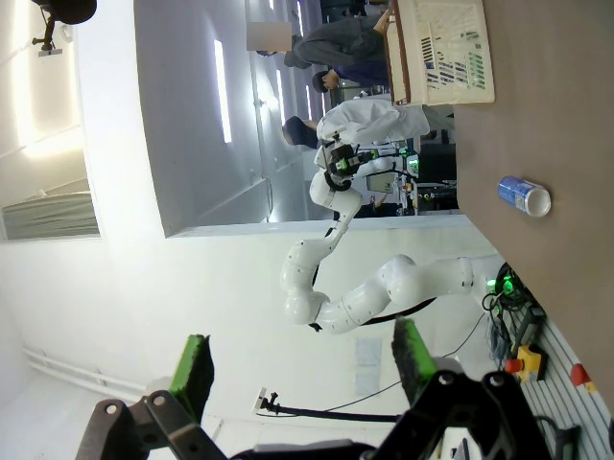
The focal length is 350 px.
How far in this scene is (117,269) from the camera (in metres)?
2.424

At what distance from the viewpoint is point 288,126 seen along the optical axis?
6.831ft

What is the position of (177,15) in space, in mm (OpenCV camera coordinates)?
(-1064, -1803, 2271)

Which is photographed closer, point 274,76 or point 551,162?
point 551,162

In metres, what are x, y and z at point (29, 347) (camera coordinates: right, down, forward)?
(-3.489, 1.393, 3.154)

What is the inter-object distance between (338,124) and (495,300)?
134.4 cm

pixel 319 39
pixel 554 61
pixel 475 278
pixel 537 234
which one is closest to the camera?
pixel 554 61

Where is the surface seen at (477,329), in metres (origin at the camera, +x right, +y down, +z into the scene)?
(1.037, 0.566, 1.880)

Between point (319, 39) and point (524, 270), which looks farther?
point (319, 39)

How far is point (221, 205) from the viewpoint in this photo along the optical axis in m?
3.093

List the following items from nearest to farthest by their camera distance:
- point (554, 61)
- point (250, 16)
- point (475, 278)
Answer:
point (554, 61), point (475, 278), point (250, 16)

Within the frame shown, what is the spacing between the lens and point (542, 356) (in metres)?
0.671

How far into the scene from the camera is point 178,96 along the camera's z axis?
7.927ft

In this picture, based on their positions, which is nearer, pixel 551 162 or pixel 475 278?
pixel 551 162

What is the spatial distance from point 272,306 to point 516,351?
5.591 ft

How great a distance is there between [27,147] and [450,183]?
458.0cm

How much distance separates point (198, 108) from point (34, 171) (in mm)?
2037

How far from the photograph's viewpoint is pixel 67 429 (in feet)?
8.183

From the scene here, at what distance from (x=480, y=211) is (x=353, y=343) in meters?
1.644

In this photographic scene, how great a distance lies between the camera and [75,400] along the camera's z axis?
9.539 ft

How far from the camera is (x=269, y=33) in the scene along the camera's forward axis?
1949mm

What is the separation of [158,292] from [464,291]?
217.5 centimetres

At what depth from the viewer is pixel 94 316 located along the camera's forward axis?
2680 millimetres
